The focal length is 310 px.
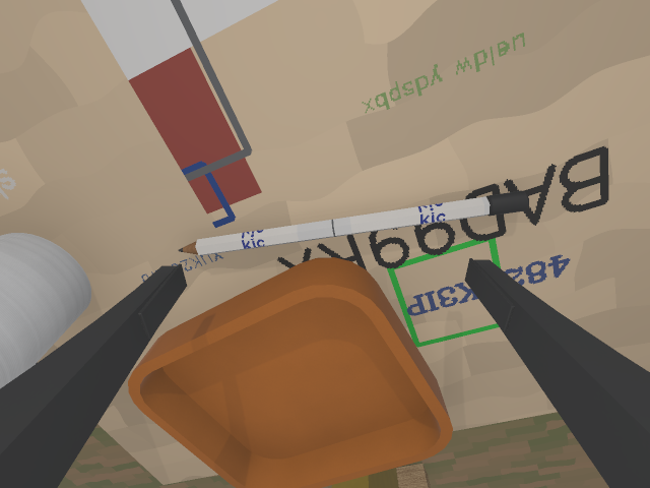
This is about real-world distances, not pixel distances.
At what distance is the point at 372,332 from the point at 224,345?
0.254 ft

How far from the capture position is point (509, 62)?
10.2 centimetres

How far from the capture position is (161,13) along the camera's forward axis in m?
0.101

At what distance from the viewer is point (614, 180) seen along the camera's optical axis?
0.117 meters

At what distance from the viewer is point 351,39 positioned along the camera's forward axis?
10.2 centimetres

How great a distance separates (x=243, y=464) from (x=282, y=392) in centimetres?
6.2

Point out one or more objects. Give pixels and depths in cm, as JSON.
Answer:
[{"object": "pencil", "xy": [363, 224], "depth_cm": 12.2}, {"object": "tray", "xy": [296, 382], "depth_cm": 17.1}]

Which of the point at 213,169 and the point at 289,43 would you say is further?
the point at 213,169

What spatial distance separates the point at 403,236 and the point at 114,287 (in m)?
0.143

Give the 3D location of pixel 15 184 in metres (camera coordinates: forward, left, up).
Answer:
(0.131, 0.132, 0.025)

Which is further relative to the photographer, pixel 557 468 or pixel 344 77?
pixel 557 468

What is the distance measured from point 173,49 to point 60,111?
52 mm

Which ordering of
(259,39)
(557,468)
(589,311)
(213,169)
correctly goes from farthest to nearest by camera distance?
(557,468) → (589,311) → (213,169) → (259,39)

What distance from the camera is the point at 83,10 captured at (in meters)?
0.102

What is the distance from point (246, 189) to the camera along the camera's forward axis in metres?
0.126

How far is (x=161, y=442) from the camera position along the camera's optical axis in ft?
0.681

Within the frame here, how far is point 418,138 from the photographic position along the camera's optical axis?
114 mm

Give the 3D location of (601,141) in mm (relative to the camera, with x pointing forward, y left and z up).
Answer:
(112, -101, 37)
